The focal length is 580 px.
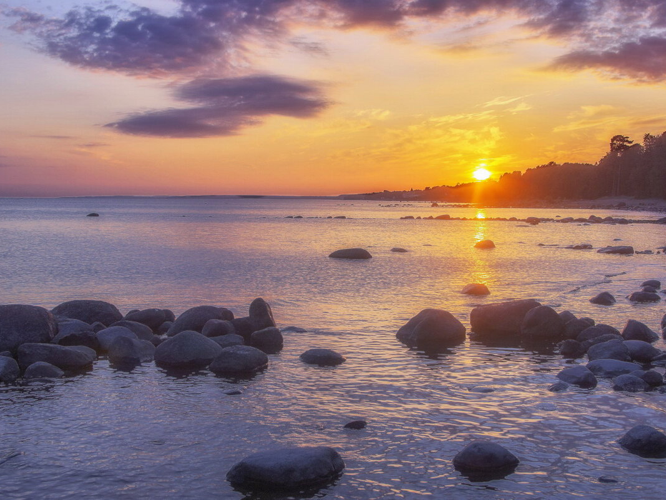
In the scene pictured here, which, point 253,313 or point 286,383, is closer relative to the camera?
point 286,383

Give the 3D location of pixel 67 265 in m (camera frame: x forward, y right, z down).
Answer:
(32.05, -14.85, 0.86)

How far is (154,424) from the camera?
9230mm

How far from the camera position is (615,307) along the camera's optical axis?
66.1 feet

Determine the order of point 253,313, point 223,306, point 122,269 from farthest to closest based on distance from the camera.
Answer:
point 122,269, point 223,306, point 253,313

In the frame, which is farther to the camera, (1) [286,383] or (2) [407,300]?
(2) [407,300]

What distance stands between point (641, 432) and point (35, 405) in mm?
9785

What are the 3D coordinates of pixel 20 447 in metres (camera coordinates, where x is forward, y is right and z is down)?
(8.30, -4.53, 2.85)

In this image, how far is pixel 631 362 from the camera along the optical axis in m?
12.7

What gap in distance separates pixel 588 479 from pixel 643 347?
22.5 ft

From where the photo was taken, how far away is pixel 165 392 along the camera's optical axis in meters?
10.9

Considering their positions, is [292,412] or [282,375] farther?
[282,375]

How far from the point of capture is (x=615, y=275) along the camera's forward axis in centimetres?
2899

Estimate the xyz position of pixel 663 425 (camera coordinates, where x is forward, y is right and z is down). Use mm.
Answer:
(9207, 5160, 2749)

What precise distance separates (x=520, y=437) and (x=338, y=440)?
274cm

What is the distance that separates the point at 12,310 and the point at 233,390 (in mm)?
6643

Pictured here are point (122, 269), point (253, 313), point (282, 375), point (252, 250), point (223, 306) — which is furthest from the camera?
point (252, 250)

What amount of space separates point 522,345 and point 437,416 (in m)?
6.19

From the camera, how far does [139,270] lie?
99.0ft

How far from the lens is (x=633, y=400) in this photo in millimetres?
10430

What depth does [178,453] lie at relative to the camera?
8.16 meters

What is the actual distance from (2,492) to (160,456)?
76.5 inches

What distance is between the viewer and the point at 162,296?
2224 cm
